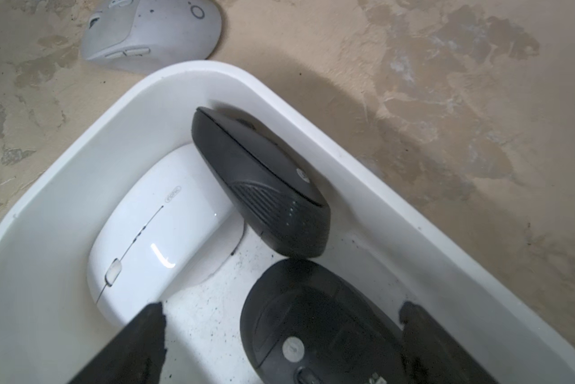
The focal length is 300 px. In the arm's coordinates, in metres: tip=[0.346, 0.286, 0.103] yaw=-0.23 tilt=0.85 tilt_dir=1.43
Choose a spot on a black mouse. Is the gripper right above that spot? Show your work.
Black mouse: pixel (322, 346)
Going straight down, the gripper lands at: (295, 310)
Error right in the picture ≈ 0.012 m
Error up in the picture ≈ -0.014 m
Picture right, in the arm's axes = (cos(yaw), sin(yaw)) = (cos(-0.23), sin(-0.23)) = (0.974, -0.228)
Picture up, in the arm's axes = (-sin(yaw), cos(yaw)) = (0.228, 0.974)
Move = error right · picture right + error up · picture up = 0.012 · (0.974, -0.228) + (-0.014) · (0.228, 0.974) = (0.008, -0.016) m
New position = tip + move = (0.346, 0.286) + (0.008, -0.016) = (0.354, 0.270) m
Length of the move = √(0.008² + (-0.016)²) = 0.018 m
Lined up (within 0.02 m)? 0.018 < 0.02, so yes
